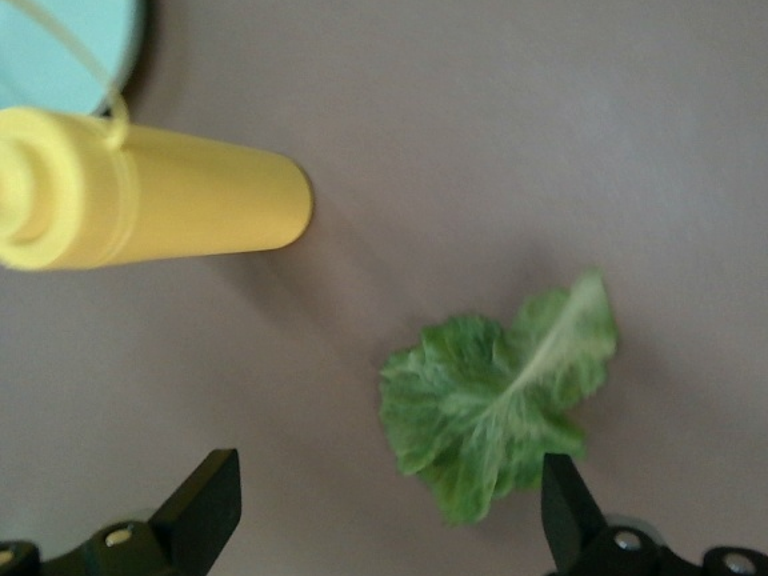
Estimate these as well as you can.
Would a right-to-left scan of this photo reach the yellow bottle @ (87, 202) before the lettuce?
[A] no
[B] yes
A
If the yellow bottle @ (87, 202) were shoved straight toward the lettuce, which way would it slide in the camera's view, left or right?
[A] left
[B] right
B
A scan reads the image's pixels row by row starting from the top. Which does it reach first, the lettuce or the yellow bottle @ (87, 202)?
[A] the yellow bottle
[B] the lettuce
A
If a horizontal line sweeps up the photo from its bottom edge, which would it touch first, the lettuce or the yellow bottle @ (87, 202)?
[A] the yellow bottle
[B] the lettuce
B
